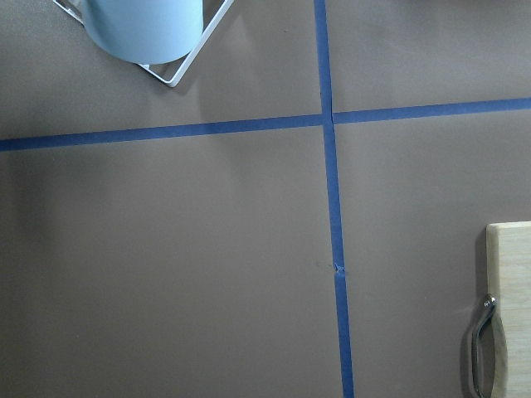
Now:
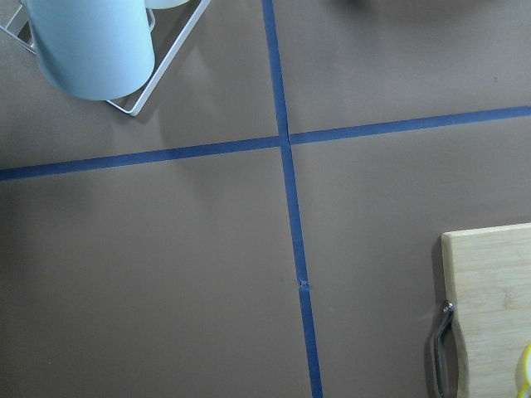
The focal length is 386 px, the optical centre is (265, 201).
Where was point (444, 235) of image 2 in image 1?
[490, 226]
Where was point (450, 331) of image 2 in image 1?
[490, 326]
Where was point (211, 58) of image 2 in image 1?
[255, 29]
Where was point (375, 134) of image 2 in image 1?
[423, 117]
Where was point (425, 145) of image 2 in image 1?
[475, 131]
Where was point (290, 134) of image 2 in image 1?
[334, 113]
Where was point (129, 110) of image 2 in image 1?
[168, 80]
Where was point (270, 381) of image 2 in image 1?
[300, 366]
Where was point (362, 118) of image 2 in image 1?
[411, 100]
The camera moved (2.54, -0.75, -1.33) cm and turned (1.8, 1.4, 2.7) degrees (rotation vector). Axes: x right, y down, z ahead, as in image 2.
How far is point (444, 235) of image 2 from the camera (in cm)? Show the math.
Same point in image 1: (490, 226)
Lens distortion: small
Without the rotation = (490, 226) rotated by (-1.8, -1.4, -2.7) degrees = (479, 227)
Shift in x = 479 - 444 = 35 px
Pixels from centre = 479 - 265 = 214 px
Depth = (focal length · move right - pixels from centre · move ahead) / shift = (386 · 2.54 - 214 · (-1.33)) / 35 = (980.44 - (-284.62)) / 35 = 1265.06 / 35 = 36.1 cm
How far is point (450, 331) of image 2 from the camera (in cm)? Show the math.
Same point in image 1: (490, 326)
Lens distortion: small
Without the rotation = (490, 326) rotated by (-1.8, -1.4, -2.7) degrees = (486, 327)
Shift in x = 486 - 450 = 36 px
Pixels from centre = 486 - 265 = 221 px
Depth = (focal length · move right - pixels from centre · move ahead) / shift = (386 · 2.54 - 221 · (-1.33)) / 36 = (980.44 - (-293.93)) / 36 = 1274.37 / 36 = 35.4 cm
